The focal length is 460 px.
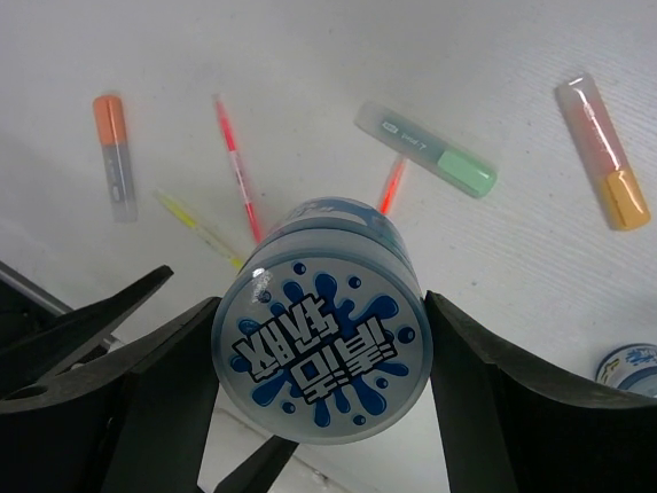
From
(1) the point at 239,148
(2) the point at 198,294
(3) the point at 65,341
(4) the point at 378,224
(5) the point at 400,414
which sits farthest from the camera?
(2) the point at 198,294

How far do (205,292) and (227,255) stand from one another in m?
0.046

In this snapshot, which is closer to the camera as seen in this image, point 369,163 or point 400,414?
point 400,414

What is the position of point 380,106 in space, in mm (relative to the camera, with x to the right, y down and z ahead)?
(41, -111, 357)

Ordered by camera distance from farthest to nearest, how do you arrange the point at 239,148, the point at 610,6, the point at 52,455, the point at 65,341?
the point at 239,148 > the point at 610,6 > the point at 65,341 > the point at 52,455

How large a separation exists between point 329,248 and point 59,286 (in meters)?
0.469

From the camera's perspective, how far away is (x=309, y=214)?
5.84 inches

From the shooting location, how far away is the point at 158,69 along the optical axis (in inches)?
16.30

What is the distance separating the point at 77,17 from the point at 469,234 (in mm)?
410

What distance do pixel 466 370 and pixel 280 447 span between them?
141 mm

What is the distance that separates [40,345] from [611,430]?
20.1 centimetres

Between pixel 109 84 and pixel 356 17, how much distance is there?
0.791ft

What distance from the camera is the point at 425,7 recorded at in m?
0.344

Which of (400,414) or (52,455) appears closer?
(52,455)

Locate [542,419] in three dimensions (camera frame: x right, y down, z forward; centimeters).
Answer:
(2.9, 2.3, 5.9)

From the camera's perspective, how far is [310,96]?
381 mm

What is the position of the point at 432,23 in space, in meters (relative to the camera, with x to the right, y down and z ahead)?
(0.080, -0.172, 0.345)

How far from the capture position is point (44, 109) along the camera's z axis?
1.492 ft

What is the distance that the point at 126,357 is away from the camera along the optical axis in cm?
9.4

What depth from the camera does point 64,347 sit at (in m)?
0.187

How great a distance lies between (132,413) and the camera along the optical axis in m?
0.080

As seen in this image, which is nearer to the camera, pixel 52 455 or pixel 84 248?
pixel 52 455

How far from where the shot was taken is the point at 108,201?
0.453 meters
